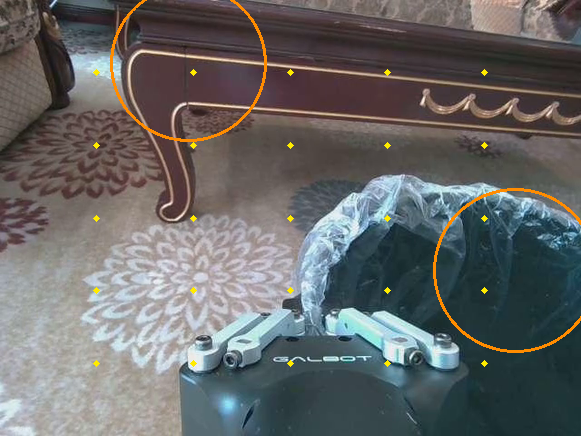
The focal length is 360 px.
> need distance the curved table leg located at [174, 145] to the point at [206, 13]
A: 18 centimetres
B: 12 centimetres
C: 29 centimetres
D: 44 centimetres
C
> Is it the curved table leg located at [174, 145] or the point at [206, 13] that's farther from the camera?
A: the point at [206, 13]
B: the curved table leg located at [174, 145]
B
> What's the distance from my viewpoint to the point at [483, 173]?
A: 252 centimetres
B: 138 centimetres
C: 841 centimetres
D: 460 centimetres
B
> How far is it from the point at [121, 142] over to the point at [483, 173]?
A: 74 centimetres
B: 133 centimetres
B
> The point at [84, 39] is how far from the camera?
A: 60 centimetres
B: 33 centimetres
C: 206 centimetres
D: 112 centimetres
C
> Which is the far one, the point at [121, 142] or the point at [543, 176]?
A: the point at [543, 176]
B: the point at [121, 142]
A
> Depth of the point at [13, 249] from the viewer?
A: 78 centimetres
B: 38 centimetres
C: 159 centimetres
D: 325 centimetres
A
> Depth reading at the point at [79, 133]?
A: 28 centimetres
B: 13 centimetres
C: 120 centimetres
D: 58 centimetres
C
